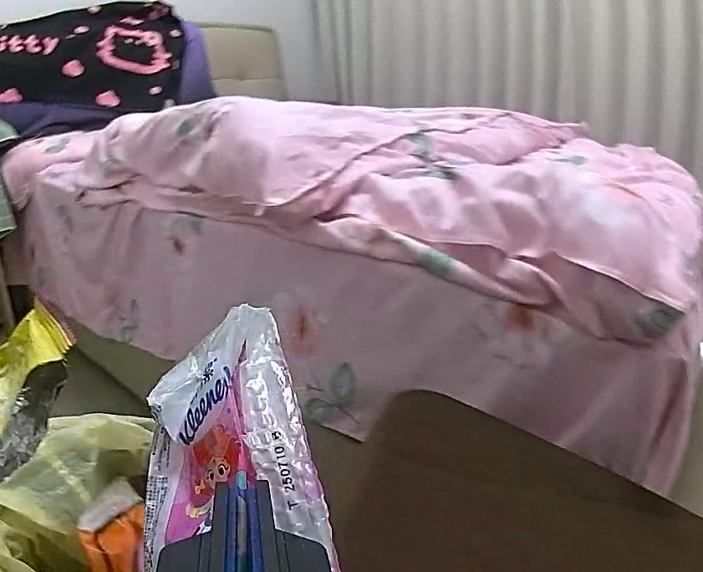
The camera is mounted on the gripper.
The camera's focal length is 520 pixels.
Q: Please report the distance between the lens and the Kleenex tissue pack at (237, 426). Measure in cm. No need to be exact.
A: 13 cm
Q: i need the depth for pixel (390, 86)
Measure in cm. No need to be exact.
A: 253 cm
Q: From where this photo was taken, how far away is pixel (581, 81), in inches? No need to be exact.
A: 77 in
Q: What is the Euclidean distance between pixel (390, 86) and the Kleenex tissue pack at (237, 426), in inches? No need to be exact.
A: 104 in
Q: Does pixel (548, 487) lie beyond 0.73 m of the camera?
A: No
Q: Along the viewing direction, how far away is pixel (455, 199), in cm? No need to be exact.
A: 59 cm
